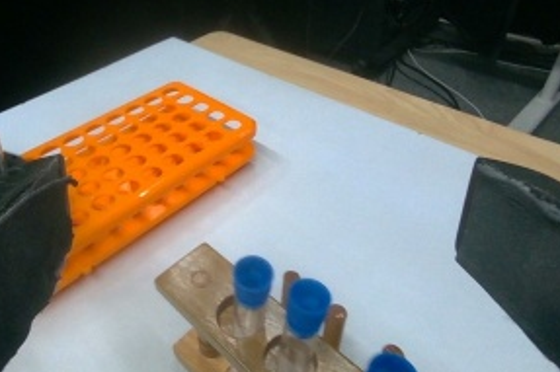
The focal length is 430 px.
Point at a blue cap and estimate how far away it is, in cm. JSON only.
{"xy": [252, 269], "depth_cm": 16.9}
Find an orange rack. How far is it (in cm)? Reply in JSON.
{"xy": [153, 152], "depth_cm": 36.4}
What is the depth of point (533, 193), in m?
0.07
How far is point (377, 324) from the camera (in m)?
0.28
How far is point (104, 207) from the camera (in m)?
0.32
